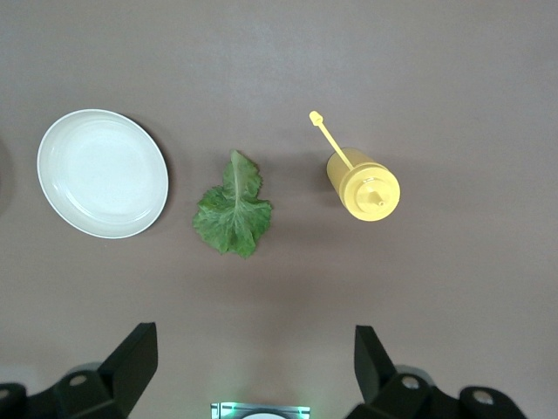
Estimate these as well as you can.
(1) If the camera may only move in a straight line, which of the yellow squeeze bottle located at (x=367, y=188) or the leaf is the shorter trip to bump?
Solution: the yellow squeeze bottle
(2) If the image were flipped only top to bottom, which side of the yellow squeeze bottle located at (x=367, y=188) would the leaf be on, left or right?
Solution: left
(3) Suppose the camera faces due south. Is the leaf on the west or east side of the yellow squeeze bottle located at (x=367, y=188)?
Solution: east
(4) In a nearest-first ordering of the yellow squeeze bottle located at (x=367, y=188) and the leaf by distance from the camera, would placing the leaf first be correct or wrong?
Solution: wrong
